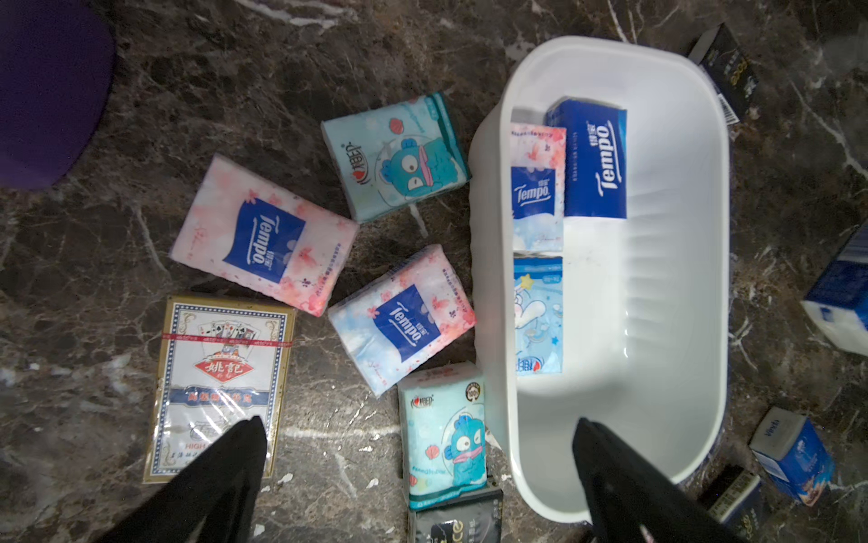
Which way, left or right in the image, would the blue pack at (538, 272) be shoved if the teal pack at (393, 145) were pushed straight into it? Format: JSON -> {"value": "right"}
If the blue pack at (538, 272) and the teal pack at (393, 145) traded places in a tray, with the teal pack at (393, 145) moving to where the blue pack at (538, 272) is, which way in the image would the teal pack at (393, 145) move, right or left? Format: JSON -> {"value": "right"}
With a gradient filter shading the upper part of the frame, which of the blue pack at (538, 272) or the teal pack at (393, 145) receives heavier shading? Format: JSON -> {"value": "the teal pack"}
